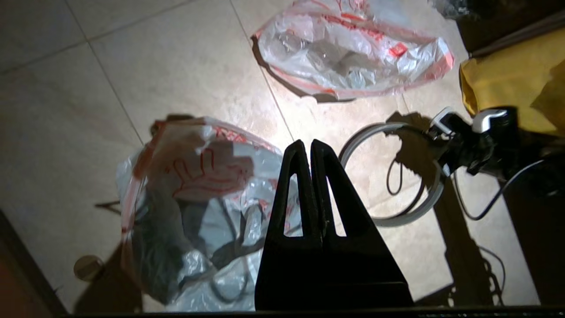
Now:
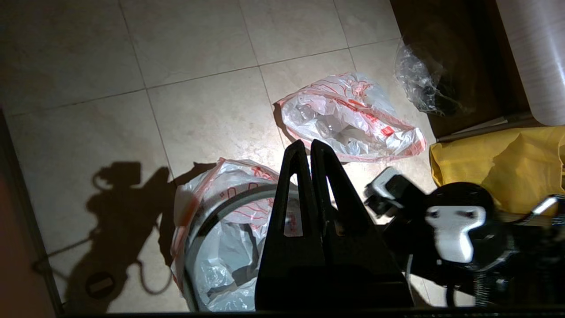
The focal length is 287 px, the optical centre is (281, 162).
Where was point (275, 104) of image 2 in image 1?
[253, 37]
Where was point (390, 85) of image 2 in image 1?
out of view
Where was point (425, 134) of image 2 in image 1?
[454, 49]
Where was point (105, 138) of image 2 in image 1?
[54, 110]
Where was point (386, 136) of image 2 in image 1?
[396, 57]
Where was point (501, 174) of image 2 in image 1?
[559, 90]
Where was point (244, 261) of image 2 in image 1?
[229, 236]
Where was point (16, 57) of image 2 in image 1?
out of view
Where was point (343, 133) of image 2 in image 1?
[343, 62]
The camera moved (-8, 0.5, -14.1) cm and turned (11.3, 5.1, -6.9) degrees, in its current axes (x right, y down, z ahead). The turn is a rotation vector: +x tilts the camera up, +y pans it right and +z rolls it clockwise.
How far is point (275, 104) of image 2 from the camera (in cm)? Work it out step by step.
In image 1: (253, 37)
Lens distortion: small
With the camera's turn undone = (253, 37) rotated by (-11.3, -5.1, 6.9) degrees = (241, 95)
Parallax in x = 241 - 275 = -34 px
Pixels from centre = 241 - 281 = -40 px
Depth = (focal length * move right - pixels from centre * move ahead) / parallax = (287 * (-8) - (-40) * (-14.1)) / (-34) = (-2296 - 564) / (-34) = -2860 / (-34) = 84.1 cm
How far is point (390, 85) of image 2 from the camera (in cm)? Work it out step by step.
In image 1: out of view, so can't triangulate
Depth by eye: about 93.9 cm
